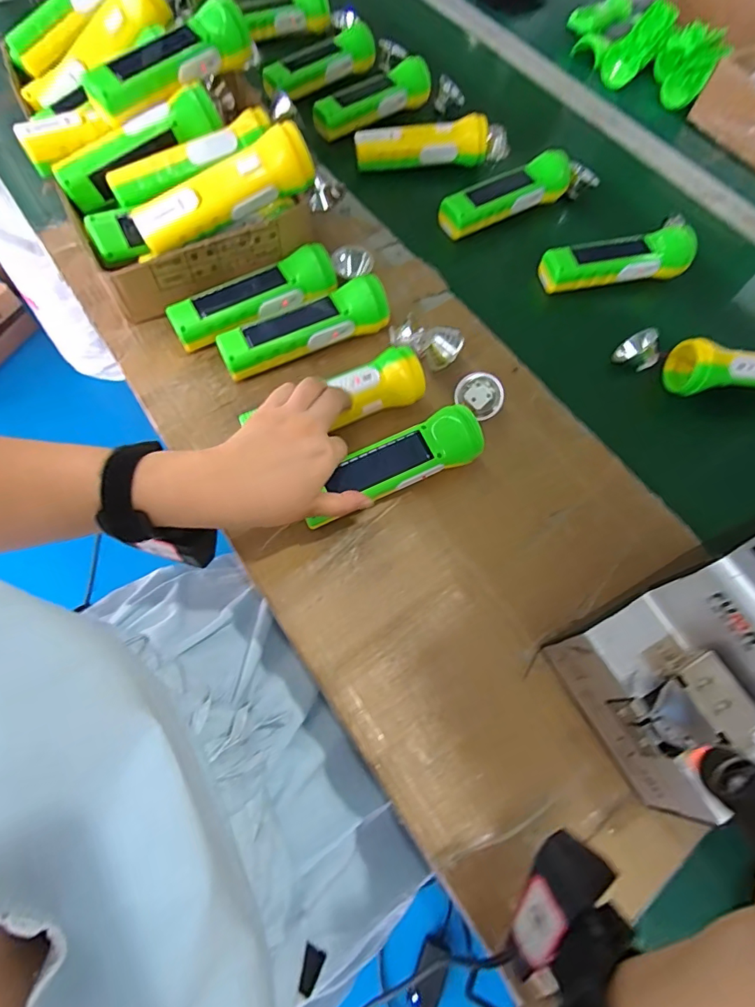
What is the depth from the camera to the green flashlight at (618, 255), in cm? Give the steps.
Opposite edges: (540, 283), (698, 243)
Real span parallel to the image plane ≈ 18.7 cm
Span in the image = √((698 - 540)² + (283 - 243)²) = 163 px
Focal length ≈ 480 px
Depth = focal length × real span / span in the image = 480 × 18.7 / 163 = 55.1 cm
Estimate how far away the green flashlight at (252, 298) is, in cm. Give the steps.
Opposite edges: (174, 333), (331, 262)
Real span parallel to the image plane ≈ 17.1 cm
Span in the image = √((331 - 174)² + (333 - 262)²) = 172 px
Depth = focal length × real span / span in the image = 480 × 17.1 / 172 = 47.7 cm
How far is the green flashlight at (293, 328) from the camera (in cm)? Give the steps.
Opposite edges: (222, 359), (387, 297)
Real span parallel to the image plane ≈ 17.1 cm
Span in the image = √((387 - 222)² + (359 - 297)²) = 176 px
Depth = focal length × real span / span in the image = 480 × 17.1 / 176 = 46.6 cm
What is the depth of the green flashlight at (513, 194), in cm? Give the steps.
Opposite edges: (439, 227), (572, 165)
Real span parallel to the image plane ≈ 17.7 cm
Span in the image = √((572 - 439)² + (227 - 165)²) = 147 px
Depth = focal length × real span / span in the image = 480 × 17.7 / 147 = 57.8 cm
